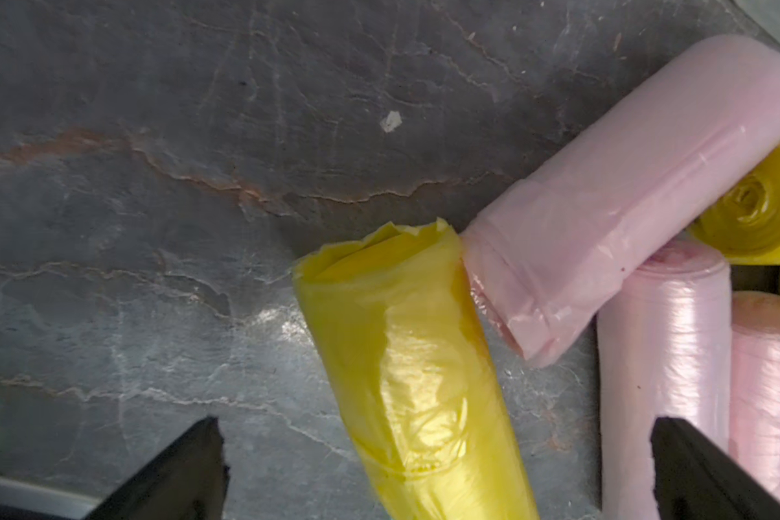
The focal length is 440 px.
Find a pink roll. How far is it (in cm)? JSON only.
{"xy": [576, 225], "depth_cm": 13.5}
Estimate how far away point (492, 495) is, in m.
0.140
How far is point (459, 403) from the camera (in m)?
0.131
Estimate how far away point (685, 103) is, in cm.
15.1
